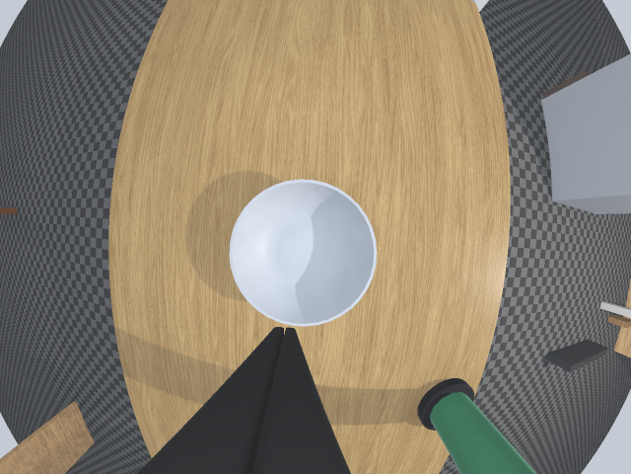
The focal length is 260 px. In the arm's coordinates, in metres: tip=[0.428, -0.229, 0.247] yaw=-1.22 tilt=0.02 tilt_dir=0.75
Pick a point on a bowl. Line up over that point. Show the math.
Bowl: pixel (303, 253)
Where the gripper would land: (300, 269)
Error right in the picture ~ 0.002 m
Error up in the picture ~ 0.018 m
Picture right, in the arm's axes = (cos(yaw), sin(yaw)) = (cos(-1.22), sin(-1.22)) = (0.344, -0.939)
Picture up, in the arm's axes = (-sin(yaw), cos(yaw)) = (0.939, 0.344)
Move = error right * picture right + error up * picture up = 0.002 * (0.344, -0.939) + 0.018 * (0.939, 0.344) = (0.018, 0.004) m
New position = tip + move = (0.428, -0.229) + (0.018, 0.004) = (0.446, -0.225) m
Length of the move = sqrt(0.018**2 + 0.004**2) = 0.018 m
Lined up already (within 0.02 m)? 0.018 < 0.02, so yes
